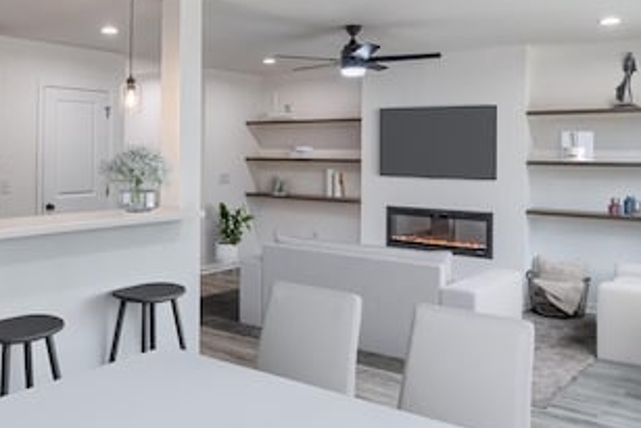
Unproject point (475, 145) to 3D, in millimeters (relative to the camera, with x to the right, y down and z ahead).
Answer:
(1583, -741, 7061)

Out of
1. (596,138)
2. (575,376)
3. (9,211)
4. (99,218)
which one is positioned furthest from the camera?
(596,138)

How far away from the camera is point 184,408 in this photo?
78.2 inches

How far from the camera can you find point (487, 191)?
23.1 feet

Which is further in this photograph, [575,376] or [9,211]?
[9,211]

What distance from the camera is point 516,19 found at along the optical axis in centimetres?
525

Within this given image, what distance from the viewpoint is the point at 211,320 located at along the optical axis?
19.3 ft

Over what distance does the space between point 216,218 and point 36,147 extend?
301 cm

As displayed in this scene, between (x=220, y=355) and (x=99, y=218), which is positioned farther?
(x=220, y=355)

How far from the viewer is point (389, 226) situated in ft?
25.3

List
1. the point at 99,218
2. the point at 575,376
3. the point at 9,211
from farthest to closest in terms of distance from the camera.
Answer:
the point at 9,211 > the point at 575,376 > the point at 99,218

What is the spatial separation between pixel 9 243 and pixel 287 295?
59.1 inches

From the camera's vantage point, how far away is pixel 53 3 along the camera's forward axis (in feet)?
13.8

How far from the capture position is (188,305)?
415 centimetres

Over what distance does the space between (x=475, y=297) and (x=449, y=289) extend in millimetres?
176

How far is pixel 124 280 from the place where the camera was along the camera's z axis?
3.78 metres

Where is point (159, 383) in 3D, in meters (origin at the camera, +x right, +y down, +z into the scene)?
(-0.54, 0.55, 2.18)

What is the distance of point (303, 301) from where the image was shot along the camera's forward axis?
8.60 ft

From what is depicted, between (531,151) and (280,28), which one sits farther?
(531,151)

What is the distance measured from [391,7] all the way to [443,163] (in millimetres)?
2849

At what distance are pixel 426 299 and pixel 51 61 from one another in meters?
3.95

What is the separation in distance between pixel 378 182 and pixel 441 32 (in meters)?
2.31

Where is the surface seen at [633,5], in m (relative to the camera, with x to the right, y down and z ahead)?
(2.17, -1.47, 4.75)
